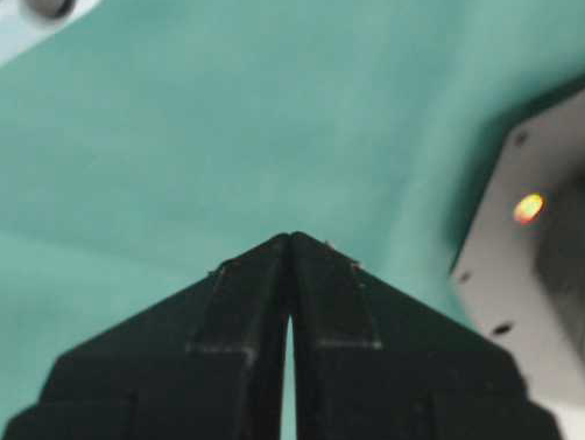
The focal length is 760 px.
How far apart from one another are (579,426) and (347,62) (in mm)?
261

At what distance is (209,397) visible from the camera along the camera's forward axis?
82mm

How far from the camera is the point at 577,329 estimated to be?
1.318 ft

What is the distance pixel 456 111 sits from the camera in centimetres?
39.2

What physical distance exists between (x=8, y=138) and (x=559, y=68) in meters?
0.29

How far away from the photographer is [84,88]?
39.4 cm

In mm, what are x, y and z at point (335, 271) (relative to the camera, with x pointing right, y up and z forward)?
(7, -8, 124)

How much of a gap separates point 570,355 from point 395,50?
0.651ft

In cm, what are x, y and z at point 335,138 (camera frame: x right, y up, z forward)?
(2.2, 4.3, 40.0)

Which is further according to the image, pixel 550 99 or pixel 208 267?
pixel 208 267

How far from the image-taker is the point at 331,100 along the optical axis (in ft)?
1.29

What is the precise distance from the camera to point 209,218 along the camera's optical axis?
420 mm

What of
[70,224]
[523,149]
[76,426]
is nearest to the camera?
[76,426]

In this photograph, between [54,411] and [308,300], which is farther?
[308,300]

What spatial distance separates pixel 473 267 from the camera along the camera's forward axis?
0.41 meters

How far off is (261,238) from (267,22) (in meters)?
0.12

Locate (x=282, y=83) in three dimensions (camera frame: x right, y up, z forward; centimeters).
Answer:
(-0.5, 7.0, 39.0)

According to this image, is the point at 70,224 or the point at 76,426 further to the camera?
the point at 70,224

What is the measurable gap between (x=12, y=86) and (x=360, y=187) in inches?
7.48

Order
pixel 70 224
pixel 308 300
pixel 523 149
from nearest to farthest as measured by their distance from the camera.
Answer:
pixel 308 300 → pixel 523 149 → pixel 70 224

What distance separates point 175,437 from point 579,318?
36.0cm

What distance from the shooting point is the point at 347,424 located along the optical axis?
80 mm

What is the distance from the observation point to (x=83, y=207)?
41.9cm
